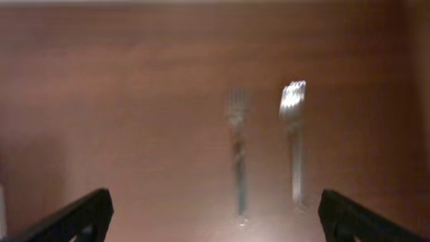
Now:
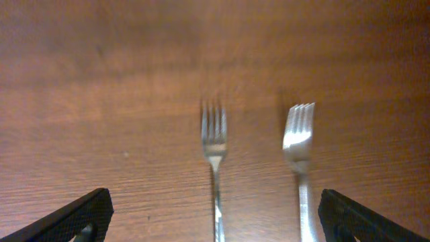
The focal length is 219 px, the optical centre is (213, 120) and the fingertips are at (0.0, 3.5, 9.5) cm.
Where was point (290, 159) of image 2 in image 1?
[285, 124]
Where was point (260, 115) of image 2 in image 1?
[267, 93]
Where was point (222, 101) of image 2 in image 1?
[240, 84]
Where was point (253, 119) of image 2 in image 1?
[262, 96]
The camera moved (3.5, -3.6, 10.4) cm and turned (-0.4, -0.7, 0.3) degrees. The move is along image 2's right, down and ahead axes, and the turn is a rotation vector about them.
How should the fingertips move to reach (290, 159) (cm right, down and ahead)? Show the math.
In image 1: (285, 124)
Lens distortion: small
With the camera's turn undone = (285, 124) rotated by (0.4, 0.7, -0.3) degrees = (288, 122)
Shift in y = 122 - 159 = -37 px
Pixels from centre = 122 - 120 = 2 px
Depth = (focal length * move down - pixels from centre * move ahead) / shift = (219 * (-3.6) - 2 * 10.4) / (-37) = (-788.4 - 20.8) / (-37) = -809.2 / (-37) = 21.9 cm
Right of the camera = (x - centre x) * depth / focal length = (290 - 213) * 21.9 / 219 = 7.7 cm
Down from the camera = (y - centre y) * depth / focal length = (159 - 120) * 21.9 / 219 = 3.9 cm
From the fingertips = (right, down, depth) - fingertips = (7.7, 3.9, 21.9) - (0.0, 3.5, 9.5) = (7.7, 0.4, 12.4) cm
Between the fingers? no
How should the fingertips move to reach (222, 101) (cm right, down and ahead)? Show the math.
In image 1: (240, 84)
Lens distortion: small
With the camera's turn undone = (240, 84) rotated by (0.4, 0.7, -0.3) degrees = (243, 82)
Shift in x = 243 - 222 = 21 px
Pixels from centre = 243 - 213 = 30 px
Depth = (focal length * move right - pixels from centre * move ahead) / shift = (219 * 3.5 - 30 * 10.4) / 21 = (766.5 - 312) / 21 = 454.5 / 21 = 21.6 cm
Right of the camera = (x - centre x) * depth / focal length = (222 - 213) * 21.6 / 219 = 0.9 cm
Down from the camera = (y - centre y) * depth / focal length = (101 - 120) * 21.6 / 219 = -1.9 cm
From the fingertips = (right, down, depth) - fingertips = (0.9, -1.9, 21.6) - (0.0, 3.5, 9.5) = (0.9, -5.4, 12.1) cm
Between the fingers? no
